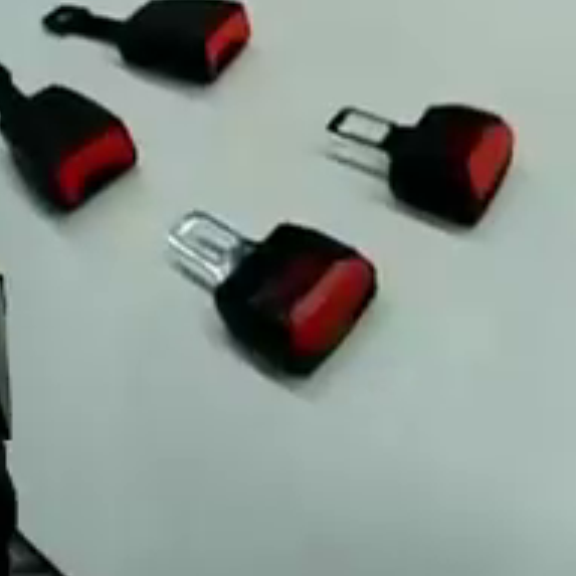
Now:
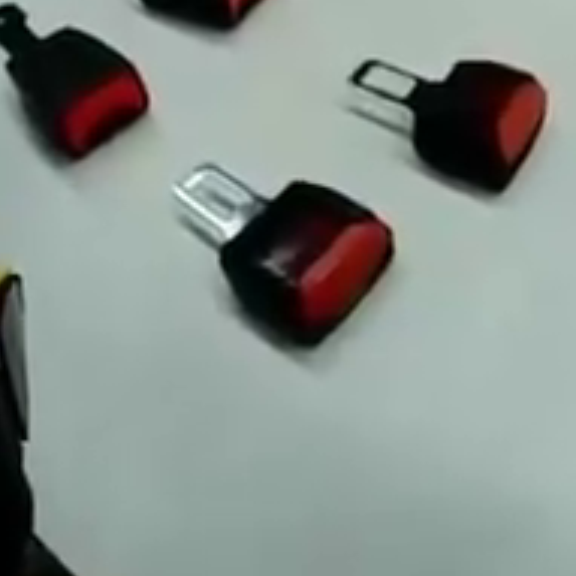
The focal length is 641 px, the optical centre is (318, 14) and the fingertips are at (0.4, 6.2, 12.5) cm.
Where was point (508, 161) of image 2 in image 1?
[479, 197]
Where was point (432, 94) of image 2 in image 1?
[406, 138]
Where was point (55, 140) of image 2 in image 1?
[48, 193]
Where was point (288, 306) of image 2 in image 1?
[280, 340]
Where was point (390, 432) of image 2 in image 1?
[382, 454]
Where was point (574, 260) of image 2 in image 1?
[548, 287]
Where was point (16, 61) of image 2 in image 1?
[5, 119]
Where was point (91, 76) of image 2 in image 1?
[81, 132]
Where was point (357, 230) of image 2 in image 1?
[342, 268]
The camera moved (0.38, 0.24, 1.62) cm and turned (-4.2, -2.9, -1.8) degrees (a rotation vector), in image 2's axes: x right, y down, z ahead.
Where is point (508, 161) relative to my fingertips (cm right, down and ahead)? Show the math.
Match in image 1: (479, 197)
Lens distortion: too large to triangulate
Depth by eye ≈ 25.9 cm
Right of the camera ≈ 8.1 cm
Down from the camera ≈ 6.3 cm
From the fingertips = (right, down, depth) − fingertips = (8.1, 6.3, 25.9) − (0.4, 6.2, 12.5) = (7.7, 0.1, 13.4) cm
Between the fingers? no
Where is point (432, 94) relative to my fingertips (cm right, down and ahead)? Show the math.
Match in image 1: (406, 138)
Lens distortion: small
Without the rotation = (406, 138) rotated by (4.2, 2.9, 1.8) degrees = (435, 94)
Parallax in x = 435 − 432 = 3 px, too small to triangulate
Depth by eye ≈ 28.1 cm
Right of the camera = (x − centre x) × depth / focal length = (432 − 318) × 28.1 / 641 = 5.0 cm
Down from the camera = (y − centre y) × depth / focal length = (94 − 14) × 28.1 / 641 = 3.5 cm
From the fingertips = (right, down, depth) − fingertips = (5.0, 3.5, 28.1) − (0.4, 6.2, 12.5) = (4.6, -2.7, 15.6) cm
Between the fingers? no
